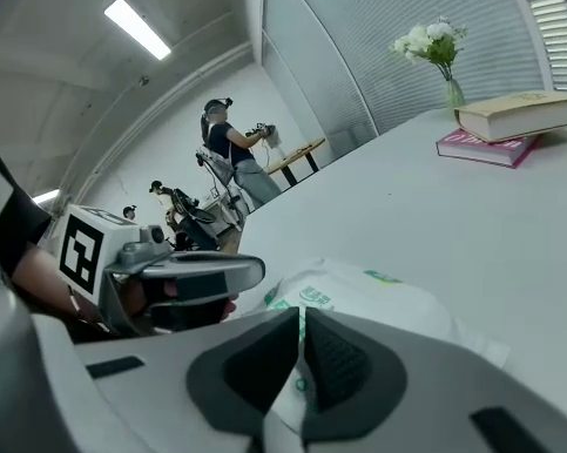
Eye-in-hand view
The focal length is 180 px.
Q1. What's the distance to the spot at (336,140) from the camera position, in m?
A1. around 1.924 meters

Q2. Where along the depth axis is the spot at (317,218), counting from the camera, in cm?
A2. around 35.8 centimeters

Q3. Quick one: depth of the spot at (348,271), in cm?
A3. around 14.1 centimeters

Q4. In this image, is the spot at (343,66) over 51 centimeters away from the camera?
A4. yep

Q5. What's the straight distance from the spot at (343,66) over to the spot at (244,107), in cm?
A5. around 263.4 centimeters

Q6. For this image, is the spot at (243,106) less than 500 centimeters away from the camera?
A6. yep

